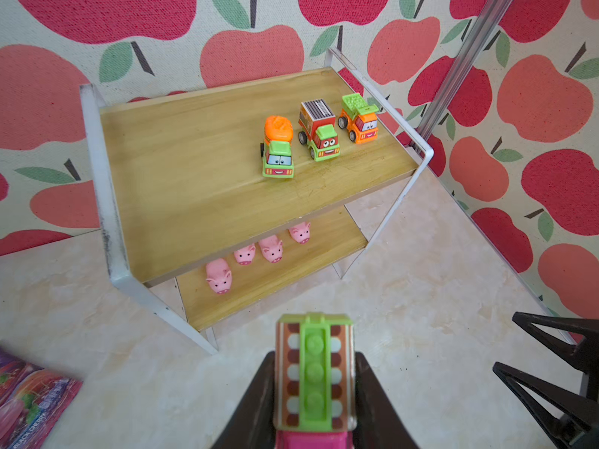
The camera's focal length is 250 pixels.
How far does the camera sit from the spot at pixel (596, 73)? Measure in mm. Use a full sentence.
Measured from the camera, the spot at pixel (596, 73) is 416 millimeters away.

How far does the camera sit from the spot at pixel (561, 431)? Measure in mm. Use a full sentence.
Measured from the camera, the spot at pixel (561, 431) is 224 millimeters away.

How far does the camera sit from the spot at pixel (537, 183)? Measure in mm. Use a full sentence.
Measured from the camera, the spot at pixel (537, 183) is 549 millimeters away.

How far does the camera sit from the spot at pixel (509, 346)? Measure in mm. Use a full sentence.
Measured from the camera, the spot at pixel (509, 346) is 512 millimeters away.

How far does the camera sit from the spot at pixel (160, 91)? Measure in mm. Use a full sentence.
Measured from the camera, the spot at pixel (160, 91) is 419 millimeters away.

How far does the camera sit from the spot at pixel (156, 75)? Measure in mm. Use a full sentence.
Measured from the camera, the spot at pixel (156, 75) is 400 millimeters away.

